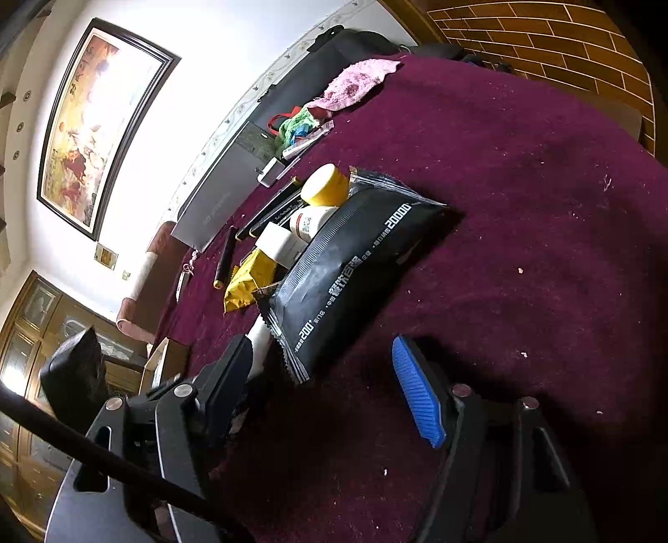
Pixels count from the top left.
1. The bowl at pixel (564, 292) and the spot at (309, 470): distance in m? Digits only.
Not in view
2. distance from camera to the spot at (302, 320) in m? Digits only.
0.144
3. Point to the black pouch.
(354, 271)
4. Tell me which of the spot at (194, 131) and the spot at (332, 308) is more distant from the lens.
spot at (194, 131)
